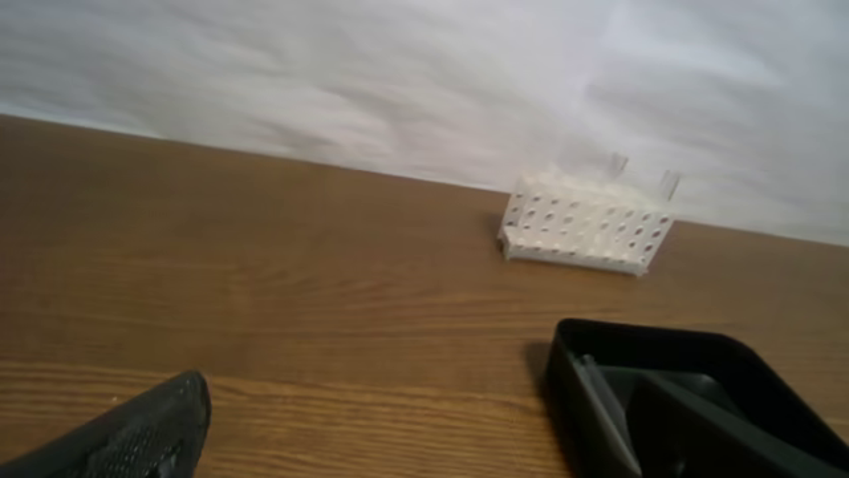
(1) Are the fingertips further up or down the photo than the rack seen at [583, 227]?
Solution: Down
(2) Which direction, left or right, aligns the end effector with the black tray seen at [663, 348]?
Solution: Right
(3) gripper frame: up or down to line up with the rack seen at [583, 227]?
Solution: Down
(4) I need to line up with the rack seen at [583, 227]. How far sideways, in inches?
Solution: Right 6.9 in
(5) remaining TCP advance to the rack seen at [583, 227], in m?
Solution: 0.372 m
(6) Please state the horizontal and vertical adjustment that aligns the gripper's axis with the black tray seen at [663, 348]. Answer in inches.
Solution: Right 8.1 in, down 6.7 in
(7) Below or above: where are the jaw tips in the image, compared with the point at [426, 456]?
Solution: Above
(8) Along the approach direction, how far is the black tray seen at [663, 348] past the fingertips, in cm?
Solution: 22.1 cm
